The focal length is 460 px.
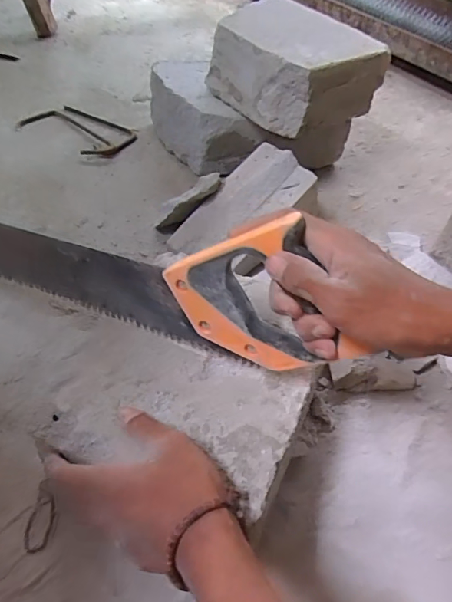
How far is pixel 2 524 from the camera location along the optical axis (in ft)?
1.296

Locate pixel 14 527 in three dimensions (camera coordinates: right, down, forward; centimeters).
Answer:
(-18.1, 19.4, 39.4)

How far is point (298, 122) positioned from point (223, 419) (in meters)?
0.447

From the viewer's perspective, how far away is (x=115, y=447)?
342 millimetres

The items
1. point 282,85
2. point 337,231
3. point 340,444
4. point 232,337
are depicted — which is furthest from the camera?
point 282,85

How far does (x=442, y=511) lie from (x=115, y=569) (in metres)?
0.299

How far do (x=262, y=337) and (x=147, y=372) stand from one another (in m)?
0.105

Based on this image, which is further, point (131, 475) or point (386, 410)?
point (386, 410)

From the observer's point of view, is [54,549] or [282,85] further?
[282,85]

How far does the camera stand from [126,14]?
1.197 m

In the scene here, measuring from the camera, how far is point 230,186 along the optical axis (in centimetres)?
61.1

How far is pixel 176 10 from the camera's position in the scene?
1255mm

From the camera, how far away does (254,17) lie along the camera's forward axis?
635mm

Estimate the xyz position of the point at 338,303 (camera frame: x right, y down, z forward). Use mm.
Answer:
(68, 1, 277)

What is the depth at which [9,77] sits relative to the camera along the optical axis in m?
0.931

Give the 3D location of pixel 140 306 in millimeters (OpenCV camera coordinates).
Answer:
(-74, 5, 401)

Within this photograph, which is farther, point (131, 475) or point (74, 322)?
point (74, 322)

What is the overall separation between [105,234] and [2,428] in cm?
29.7

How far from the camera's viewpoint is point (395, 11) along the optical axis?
3.513 ft

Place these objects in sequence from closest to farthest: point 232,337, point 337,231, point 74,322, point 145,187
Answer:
point 337,231 < point 232,337 < point 74,322 < point 145,187

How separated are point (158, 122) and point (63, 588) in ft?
2.232

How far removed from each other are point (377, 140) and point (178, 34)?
62.1cm

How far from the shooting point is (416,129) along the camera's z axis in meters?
0.915
